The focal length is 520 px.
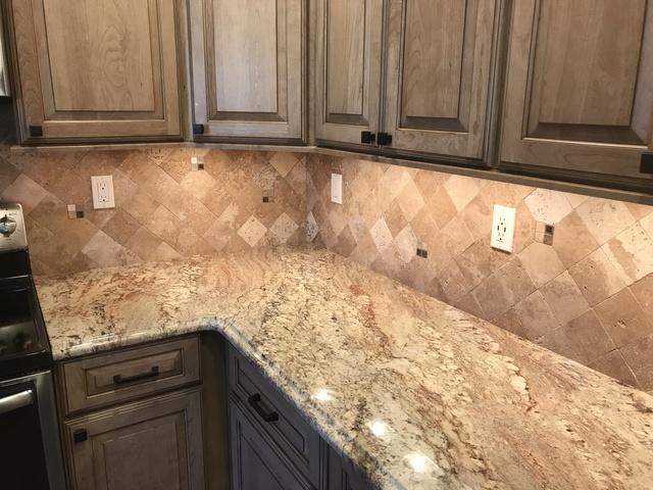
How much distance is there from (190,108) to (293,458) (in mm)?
1173

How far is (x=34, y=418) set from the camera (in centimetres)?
134

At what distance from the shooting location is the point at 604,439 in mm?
1018

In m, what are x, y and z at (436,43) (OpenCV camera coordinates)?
(0.25, -0.47, 1.20)

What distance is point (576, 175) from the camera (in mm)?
946

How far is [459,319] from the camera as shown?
1.58m

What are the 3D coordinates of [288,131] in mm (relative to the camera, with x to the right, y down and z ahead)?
(-129, -384, 1751)

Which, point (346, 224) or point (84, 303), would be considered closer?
point (84, 303)

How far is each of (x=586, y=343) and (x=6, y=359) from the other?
1443 mm

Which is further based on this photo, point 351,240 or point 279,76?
point 351,240

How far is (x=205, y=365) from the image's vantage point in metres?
1.65

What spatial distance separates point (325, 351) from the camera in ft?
4.44

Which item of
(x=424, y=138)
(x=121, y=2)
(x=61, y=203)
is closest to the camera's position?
(x=424, y=138)

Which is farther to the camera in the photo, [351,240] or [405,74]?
[351,240]

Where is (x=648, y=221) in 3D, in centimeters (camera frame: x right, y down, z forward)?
(71, -5, 114)

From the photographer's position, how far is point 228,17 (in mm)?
1694

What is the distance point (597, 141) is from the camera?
2.95 ft

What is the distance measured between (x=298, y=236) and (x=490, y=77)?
4.78ft

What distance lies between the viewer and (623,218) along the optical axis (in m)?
1.18

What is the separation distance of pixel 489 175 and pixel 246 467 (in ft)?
3.77

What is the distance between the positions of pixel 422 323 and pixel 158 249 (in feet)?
3.79

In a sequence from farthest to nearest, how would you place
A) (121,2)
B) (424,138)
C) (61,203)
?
(61,203)
(121,2)
(424,138)

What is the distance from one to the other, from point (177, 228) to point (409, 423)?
55.7 inches
